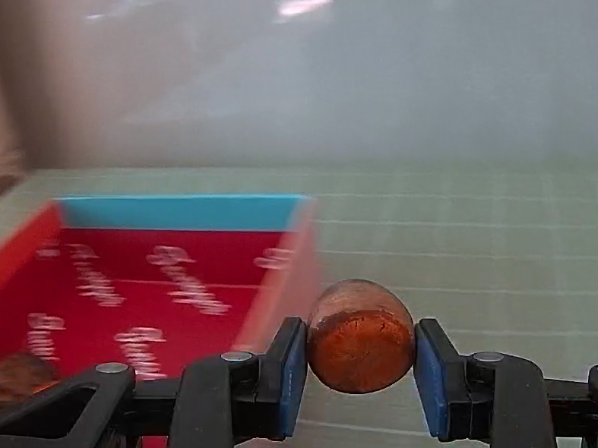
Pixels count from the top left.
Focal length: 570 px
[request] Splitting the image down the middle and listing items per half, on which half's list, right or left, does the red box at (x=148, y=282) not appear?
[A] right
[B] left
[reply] A
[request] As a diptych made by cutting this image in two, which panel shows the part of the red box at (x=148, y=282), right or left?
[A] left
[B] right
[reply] A
